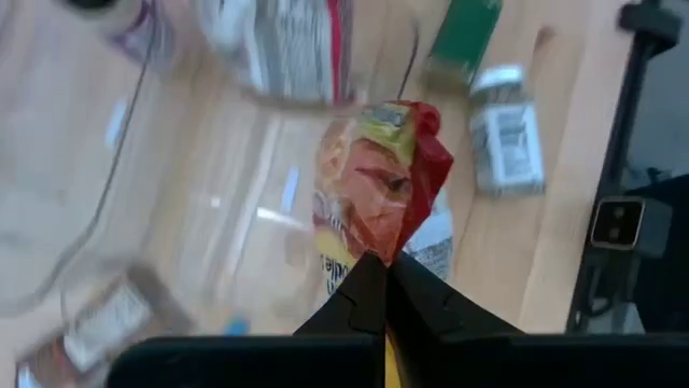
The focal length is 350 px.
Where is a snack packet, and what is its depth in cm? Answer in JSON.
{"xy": [383, 161], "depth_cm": 9.3}
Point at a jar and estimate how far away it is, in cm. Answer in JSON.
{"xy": [503, 127], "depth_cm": 28.3}
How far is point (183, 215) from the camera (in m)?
0.31
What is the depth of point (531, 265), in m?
0.32
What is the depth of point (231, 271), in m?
0.31
